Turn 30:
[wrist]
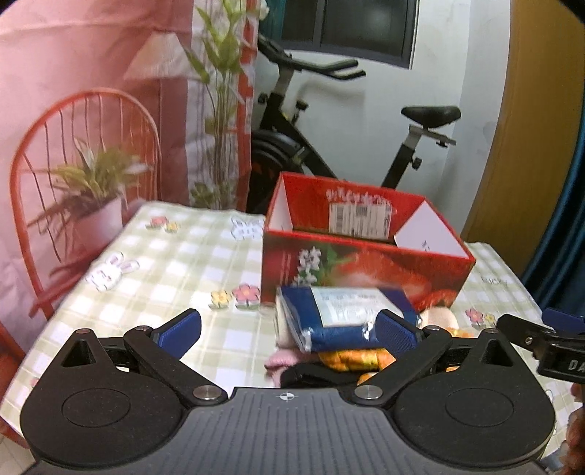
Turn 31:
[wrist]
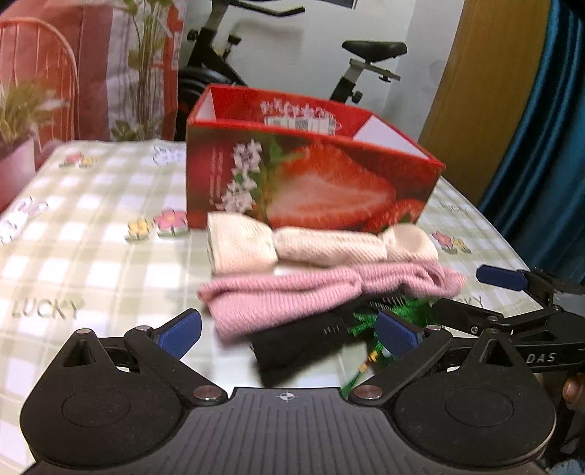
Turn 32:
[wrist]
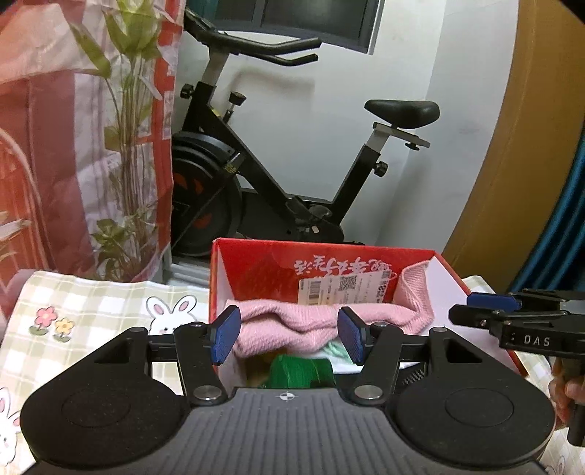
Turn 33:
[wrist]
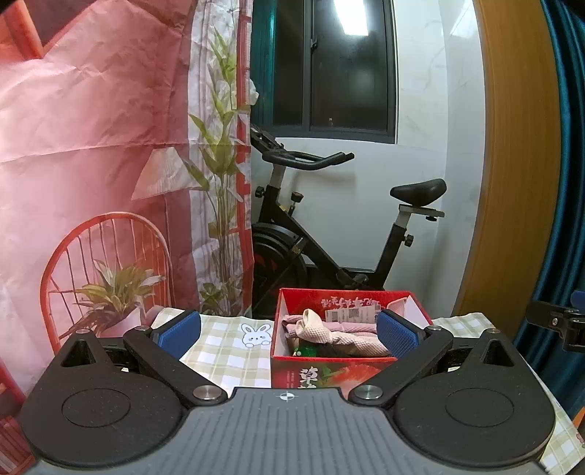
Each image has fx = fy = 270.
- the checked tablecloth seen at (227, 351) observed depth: 0.58 m.
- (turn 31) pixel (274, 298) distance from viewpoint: 0.22 m.
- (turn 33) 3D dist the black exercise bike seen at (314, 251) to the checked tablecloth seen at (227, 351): 0.77 m.
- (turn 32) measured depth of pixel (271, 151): 1.13 m.
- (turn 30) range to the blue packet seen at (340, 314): 0.28 m.
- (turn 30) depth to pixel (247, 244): 0.53 m.
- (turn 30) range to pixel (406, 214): 0.54 m.
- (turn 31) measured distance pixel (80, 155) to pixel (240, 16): 1.09 m.
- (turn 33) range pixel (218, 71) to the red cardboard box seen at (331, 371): 0.92 m.
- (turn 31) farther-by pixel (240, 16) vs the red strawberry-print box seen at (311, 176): 0.65 m.
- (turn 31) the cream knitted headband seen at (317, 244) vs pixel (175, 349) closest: Pixel (175, 349).
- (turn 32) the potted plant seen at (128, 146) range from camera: 0.54 m.
